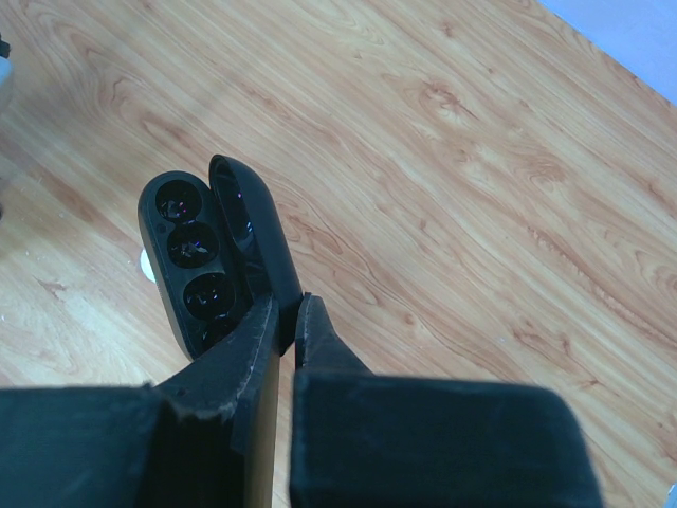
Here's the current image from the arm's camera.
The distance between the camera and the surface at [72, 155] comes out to 37 centimeters.
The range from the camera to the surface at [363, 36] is 43 centimeters.
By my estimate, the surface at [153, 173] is 38 centimeters from the camera.
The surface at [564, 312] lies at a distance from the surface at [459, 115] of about 20 centimeters.
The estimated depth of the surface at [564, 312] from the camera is 42 centimeters.
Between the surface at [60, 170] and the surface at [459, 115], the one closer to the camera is the surface at [60, 170].
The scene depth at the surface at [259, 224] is 13 centimeters.
